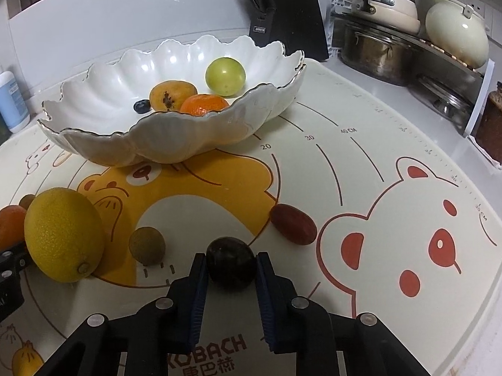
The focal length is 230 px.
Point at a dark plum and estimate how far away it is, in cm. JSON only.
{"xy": [231, 263], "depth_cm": 10.9}
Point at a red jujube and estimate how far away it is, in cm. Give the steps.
Location: (293, 223)
Edge pixels: (284, 237), (302, 211)
Size in the image = √((302 - 284)² + (237 - 211)²) = 32 px
Actual size ≈ 1.9 cm
Distance = focal length × actual size / size in the image = 230 × 1.9 / 32 = 13.7 cm
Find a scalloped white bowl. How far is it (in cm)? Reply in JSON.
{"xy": [107, 145], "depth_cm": 12.8}
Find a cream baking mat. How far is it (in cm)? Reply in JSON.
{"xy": [383, 241], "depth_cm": 13.5}
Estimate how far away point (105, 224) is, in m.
0.155
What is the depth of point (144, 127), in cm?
11.4
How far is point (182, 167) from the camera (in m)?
0.191
